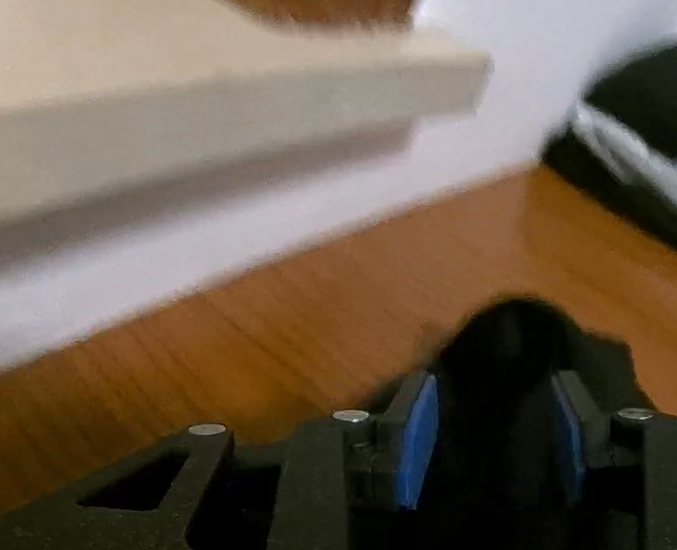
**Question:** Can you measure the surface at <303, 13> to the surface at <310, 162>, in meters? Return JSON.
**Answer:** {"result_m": 0.086}

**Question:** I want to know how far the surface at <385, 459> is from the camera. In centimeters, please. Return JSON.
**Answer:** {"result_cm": 9.5}

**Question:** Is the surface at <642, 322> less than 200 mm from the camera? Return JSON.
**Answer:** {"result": false}

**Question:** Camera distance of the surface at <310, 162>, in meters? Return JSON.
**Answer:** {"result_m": 0.280}

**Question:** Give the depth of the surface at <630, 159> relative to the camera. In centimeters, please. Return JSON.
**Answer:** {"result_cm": 48.2}

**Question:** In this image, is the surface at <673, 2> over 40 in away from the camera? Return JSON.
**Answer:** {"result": false}

